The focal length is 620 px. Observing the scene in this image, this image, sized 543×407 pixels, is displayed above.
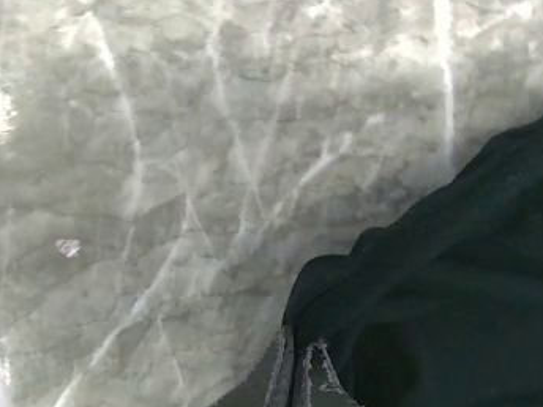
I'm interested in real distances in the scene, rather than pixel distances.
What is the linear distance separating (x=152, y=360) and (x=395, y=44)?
0.484 feet

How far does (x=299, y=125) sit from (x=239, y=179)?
0.097ft

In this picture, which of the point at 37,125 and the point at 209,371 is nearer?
the point at 37,125

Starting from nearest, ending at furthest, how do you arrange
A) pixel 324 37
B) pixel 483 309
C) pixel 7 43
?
1. pixel 7 43
2. pixel 324 37
3. pixel 483 309

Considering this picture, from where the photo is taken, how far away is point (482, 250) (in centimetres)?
24.8

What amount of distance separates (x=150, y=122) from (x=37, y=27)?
1.69 inches

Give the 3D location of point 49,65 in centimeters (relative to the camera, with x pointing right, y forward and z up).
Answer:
(-6.8, 20.3, 4.2)

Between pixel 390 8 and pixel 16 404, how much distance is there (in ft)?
0.635

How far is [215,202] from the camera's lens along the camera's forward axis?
8.79 inches

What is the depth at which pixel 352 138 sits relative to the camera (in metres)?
0.236

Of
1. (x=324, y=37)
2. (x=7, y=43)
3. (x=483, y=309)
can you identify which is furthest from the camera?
(x=483, y=309)

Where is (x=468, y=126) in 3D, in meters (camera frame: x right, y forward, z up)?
(0.080, 0.251, 0.031)

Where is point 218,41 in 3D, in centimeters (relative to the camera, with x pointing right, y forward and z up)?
(-1.7, 21.8, 5.4)

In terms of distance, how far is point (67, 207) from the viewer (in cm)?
20.9

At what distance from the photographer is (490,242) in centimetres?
24.8

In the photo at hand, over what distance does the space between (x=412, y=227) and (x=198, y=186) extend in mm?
77

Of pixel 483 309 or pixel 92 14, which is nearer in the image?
pixel 92 14

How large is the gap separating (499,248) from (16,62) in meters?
0.189

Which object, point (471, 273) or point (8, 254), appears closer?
point (8, 254)

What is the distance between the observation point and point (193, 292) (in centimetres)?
22.4

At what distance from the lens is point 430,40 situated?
241 millimetres

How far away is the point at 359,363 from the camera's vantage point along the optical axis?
23.8 cm

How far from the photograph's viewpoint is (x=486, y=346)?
10.07 inches
